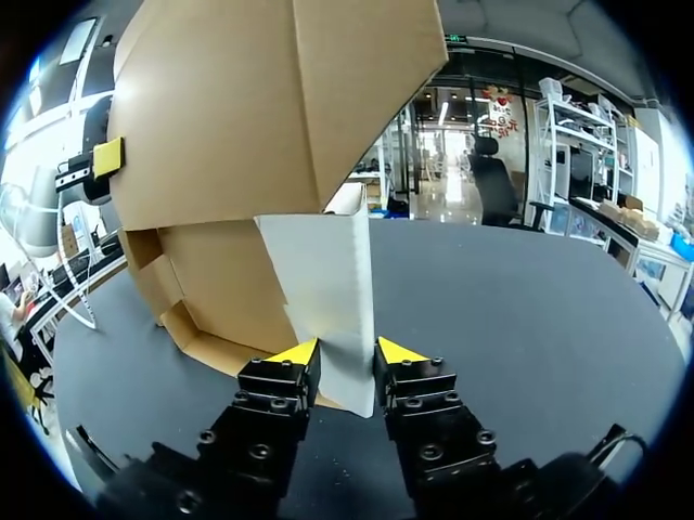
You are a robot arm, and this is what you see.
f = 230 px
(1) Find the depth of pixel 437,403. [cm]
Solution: 6.3
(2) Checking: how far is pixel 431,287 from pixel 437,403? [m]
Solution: 0.202
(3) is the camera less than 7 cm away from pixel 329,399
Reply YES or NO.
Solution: NO.
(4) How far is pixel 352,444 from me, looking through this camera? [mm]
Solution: 104
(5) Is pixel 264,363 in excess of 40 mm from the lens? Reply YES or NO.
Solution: YES.
